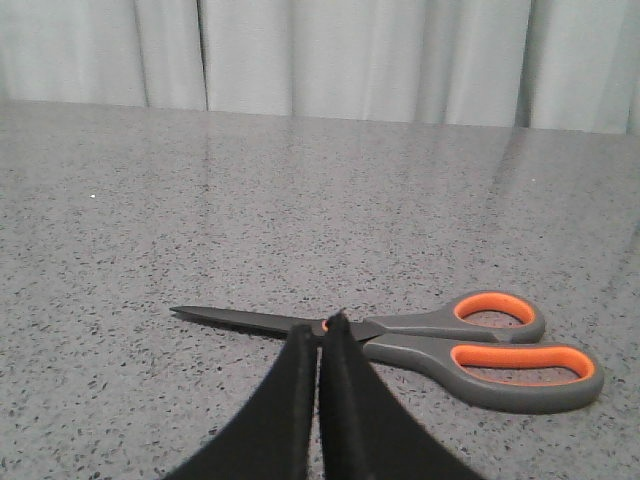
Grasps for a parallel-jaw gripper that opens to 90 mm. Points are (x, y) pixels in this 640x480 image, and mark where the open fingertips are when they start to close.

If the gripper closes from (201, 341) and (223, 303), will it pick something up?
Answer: Yes

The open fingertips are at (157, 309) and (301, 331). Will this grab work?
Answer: Yes

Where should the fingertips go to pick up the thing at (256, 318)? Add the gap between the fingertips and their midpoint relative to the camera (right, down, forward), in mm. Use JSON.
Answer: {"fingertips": [[215, 345], [236, 304]], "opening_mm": 33, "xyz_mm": [-46, 51, 244]}

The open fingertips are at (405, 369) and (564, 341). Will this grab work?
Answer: No

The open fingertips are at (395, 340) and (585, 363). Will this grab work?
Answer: No

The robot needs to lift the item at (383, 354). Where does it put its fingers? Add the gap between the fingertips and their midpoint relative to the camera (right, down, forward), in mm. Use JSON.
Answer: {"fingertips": [[442, 298], [552, 427]], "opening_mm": 89, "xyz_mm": [80, 63, 237]}

